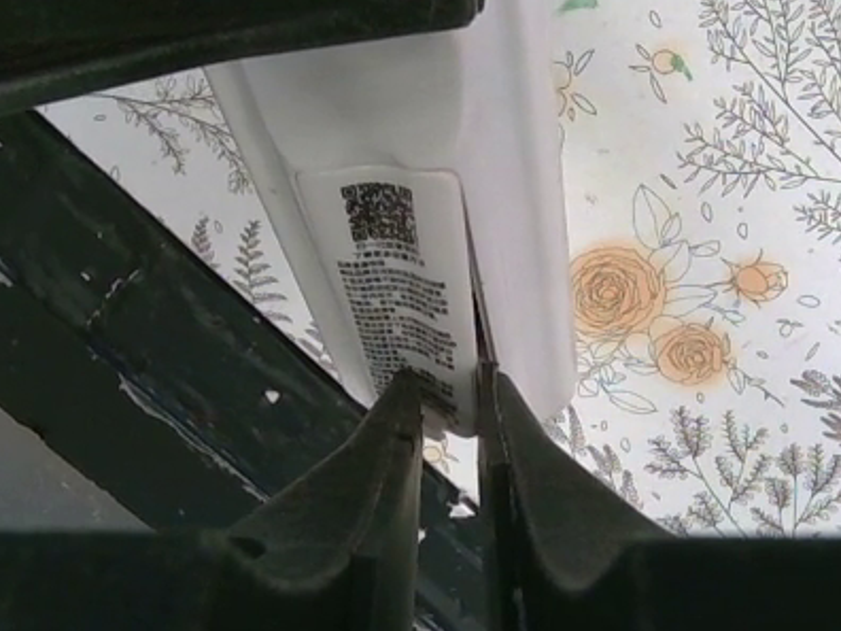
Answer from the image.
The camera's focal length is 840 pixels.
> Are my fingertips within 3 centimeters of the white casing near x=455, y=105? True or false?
False
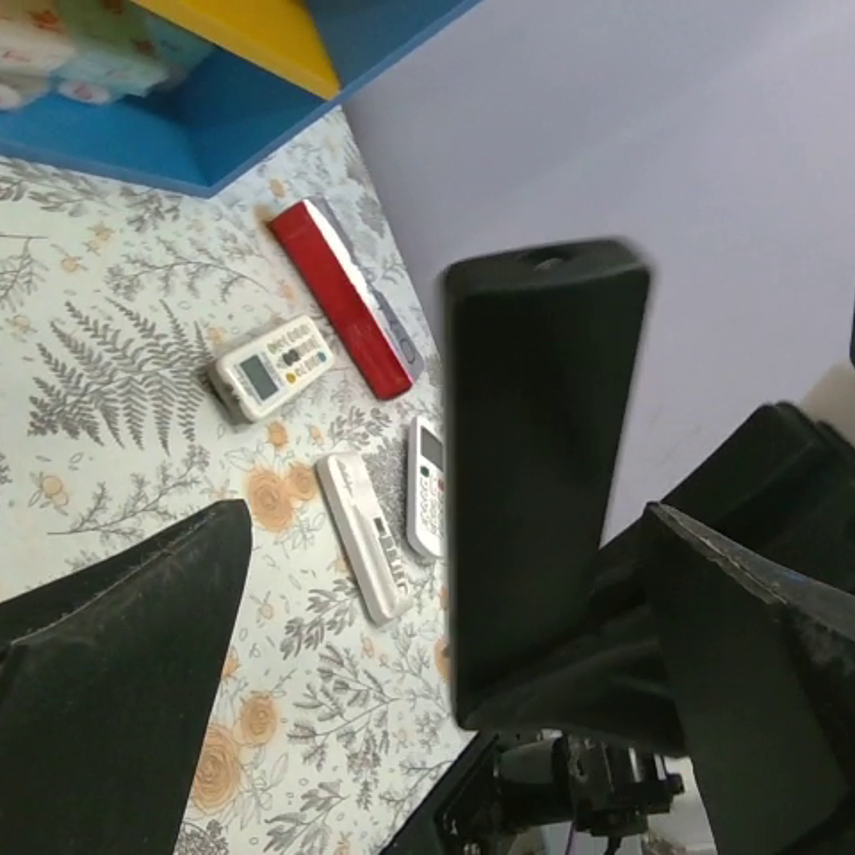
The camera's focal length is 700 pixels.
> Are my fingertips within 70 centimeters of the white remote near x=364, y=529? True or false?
True
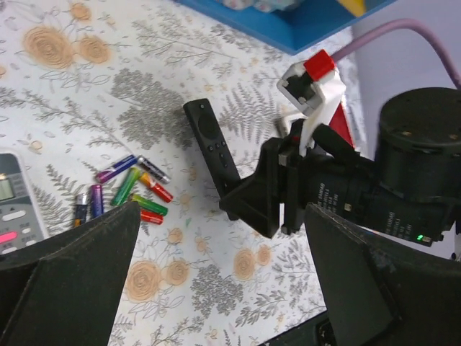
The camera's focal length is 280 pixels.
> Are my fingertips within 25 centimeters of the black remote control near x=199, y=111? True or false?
True
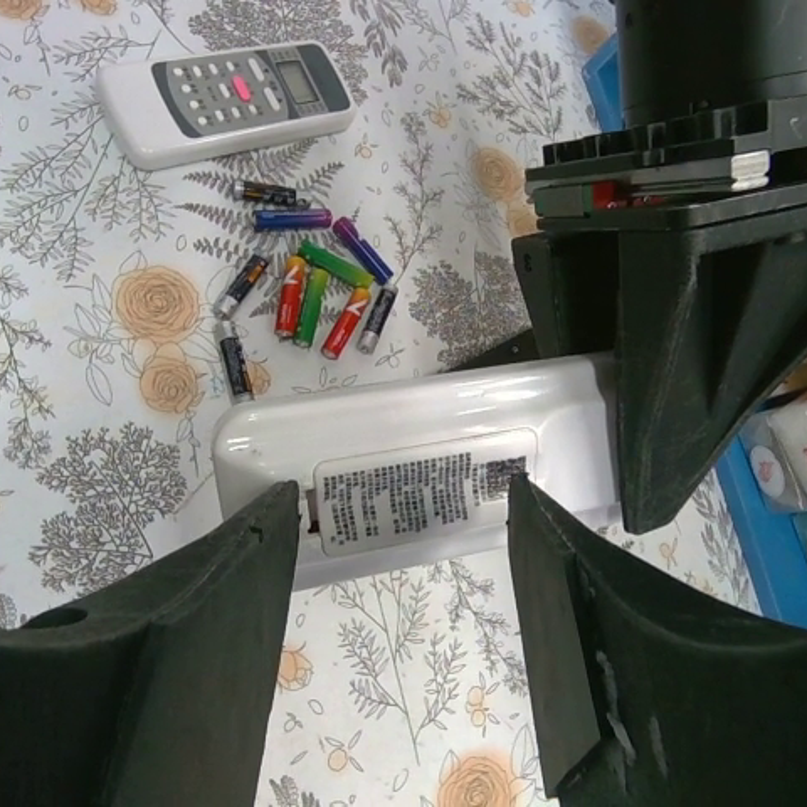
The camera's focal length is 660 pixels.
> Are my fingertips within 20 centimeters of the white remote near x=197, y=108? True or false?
False
